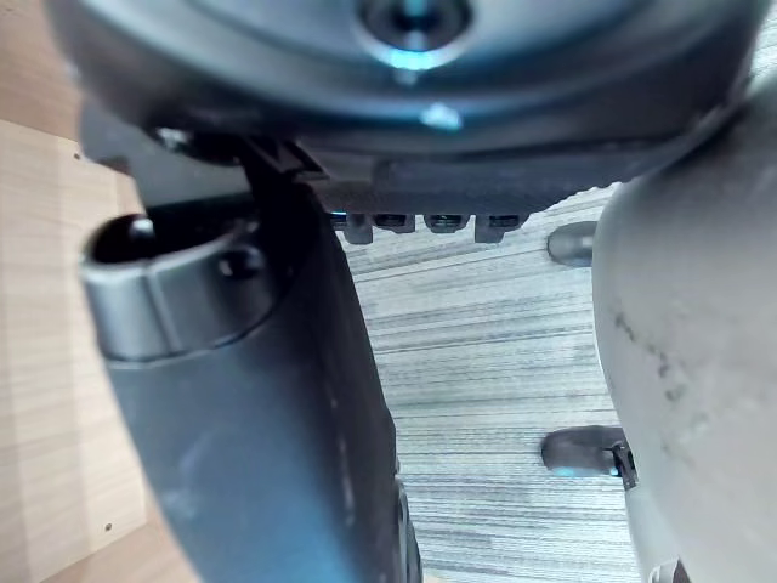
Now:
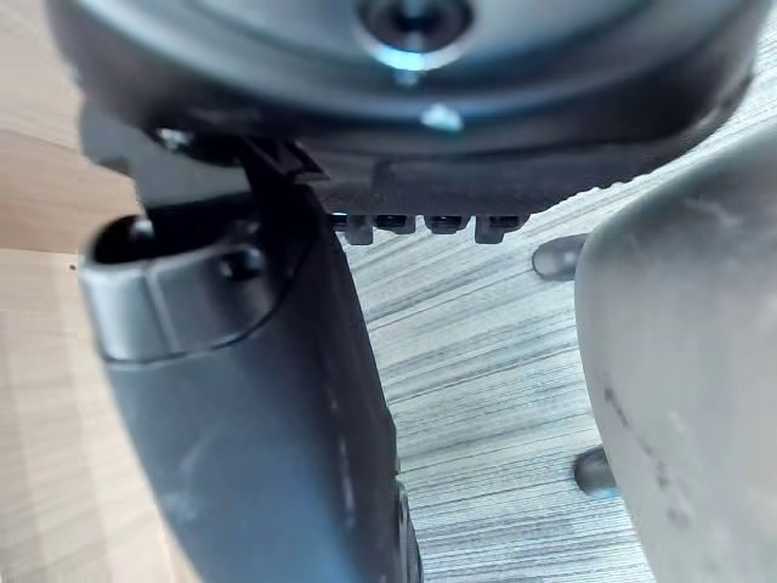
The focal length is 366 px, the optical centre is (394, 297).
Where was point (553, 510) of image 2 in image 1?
[513, 478]
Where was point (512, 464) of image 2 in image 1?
[484, 430]
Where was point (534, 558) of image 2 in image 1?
[487, 517]
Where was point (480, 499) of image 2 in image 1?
[447, 456]
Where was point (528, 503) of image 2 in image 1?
[492, 468]
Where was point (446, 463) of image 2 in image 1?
[421, 418]
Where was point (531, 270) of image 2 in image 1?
[544, 249]
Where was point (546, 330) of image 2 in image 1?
[545, 312]
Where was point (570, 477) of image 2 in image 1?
[536, 452]
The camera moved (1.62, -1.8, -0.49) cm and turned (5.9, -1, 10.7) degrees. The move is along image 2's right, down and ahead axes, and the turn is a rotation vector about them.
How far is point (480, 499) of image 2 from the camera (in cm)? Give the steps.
In image 1: (447, 456)
Lens distortion: small
With the camera's turn undone = (447, 456) rotated by (-5.9, 1, -10.7) degrees = (490, 489)
Shift in x = 490 - 480 = 10 px
Pixels from centre = 490 - 394 = 96 px
Depth = (focal length * move right - pixels from centre * move ahead) / shift = (366 * 1.62 - 96 * (-0.49)) / 10 = (592.92 - (-47.04)) / 10 = 639.96 / 10 = 64.0 cm
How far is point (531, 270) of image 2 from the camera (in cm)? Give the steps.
In image 1: (544, 249)
Lens distortion: small
With the camera's turn undone = (544, 249) rotated by (-5.9, 1, -10.7) degrees = (542, 259)
Shift in x = 542 - 531 = 11 px
Pixels from centre = 542 - 394 = 148 px
Depth = (focal length * move right - pixels from centre * move ahead) / shift = (366 * 1.62 - 148 * (-0.49)) / 11 = (592.92 - (-72.52)) / 11 = 665.44 / 11 = 60.5 cm
